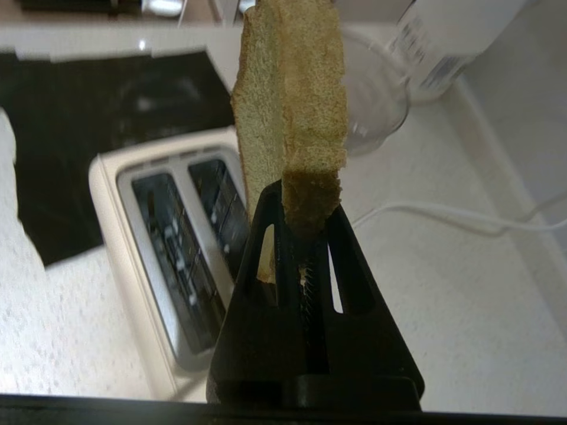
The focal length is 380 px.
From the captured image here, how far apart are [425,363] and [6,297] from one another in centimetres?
47.1

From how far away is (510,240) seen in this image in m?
0.58

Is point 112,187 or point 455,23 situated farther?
point 455,23

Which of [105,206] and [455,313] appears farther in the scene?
[455,313]

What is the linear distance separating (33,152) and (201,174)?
26.0cm

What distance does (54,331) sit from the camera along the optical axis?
14.08 inches

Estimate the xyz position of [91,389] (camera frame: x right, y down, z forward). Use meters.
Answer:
(-0.185, 0.171, 0.347)

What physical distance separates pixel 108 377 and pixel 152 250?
0.626 ft

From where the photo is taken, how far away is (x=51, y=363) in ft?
1.14

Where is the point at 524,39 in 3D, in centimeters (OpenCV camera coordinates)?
(33.1, -23.9, 53.8)

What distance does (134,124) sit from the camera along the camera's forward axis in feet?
1.44

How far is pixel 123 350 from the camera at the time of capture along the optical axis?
37.0 centimetres

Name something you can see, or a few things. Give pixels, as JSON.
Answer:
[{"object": "white cable", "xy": [467, 213]}]

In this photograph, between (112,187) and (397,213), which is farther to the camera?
(397,213)

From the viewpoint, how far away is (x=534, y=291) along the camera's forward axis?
554mm

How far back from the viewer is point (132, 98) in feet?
1.48

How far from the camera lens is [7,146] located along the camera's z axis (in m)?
0.41

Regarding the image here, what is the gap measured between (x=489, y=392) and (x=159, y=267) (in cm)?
44.1
